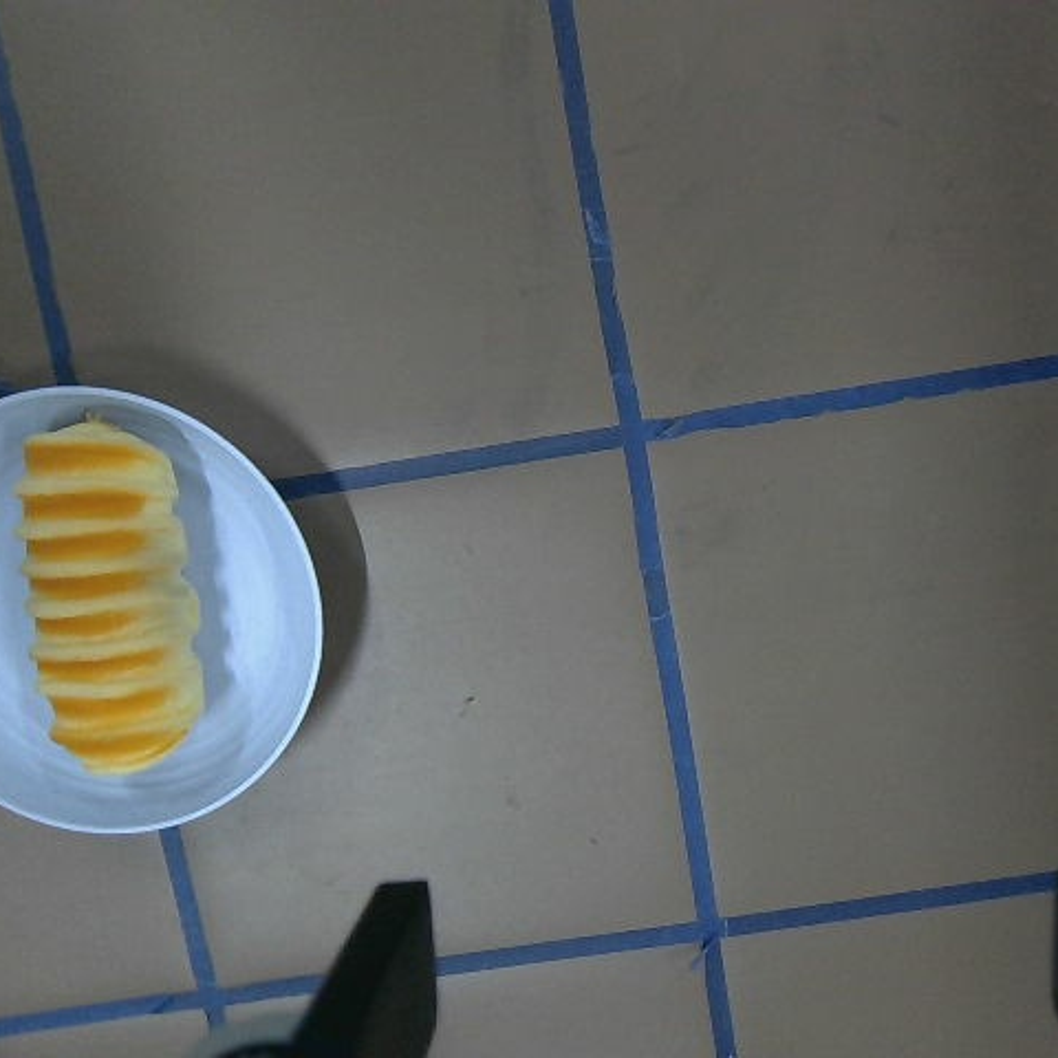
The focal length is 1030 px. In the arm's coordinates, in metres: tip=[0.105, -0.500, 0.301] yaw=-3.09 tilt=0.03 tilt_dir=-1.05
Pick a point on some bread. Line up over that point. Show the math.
Bread: at (115, 607)
Spot straight below the gripper: (700, 600)
Gap right in the picture ≈ -0.245 m
Gap up in the picture ≈ 0.009 m
Picture right, in the arm's axes = (cos(yaw), sin(yaw)) = (cos(-3.09), sin(-3.09)) = (-0.999, -0.052)
Picture up, in the arm's axes = (-sin(yaw), cos(yaw)) = (0.052, -0.999)
Move = gap right × picture right + gap up × picture up = -0.245 × (-0.999, -0.052) + 0.009 × (0.052, -0.999) = (0.245, 0.004) m
Target = tip + move = (0.105, -0.500) + (0.245, 0.004) = (0.350, -0.496) m
Length of the move = √(0.245² + 0.004²) = 0.245 m
Lined up before the move (within 0.02 m)? 0.245 ≥ 0.02, so no
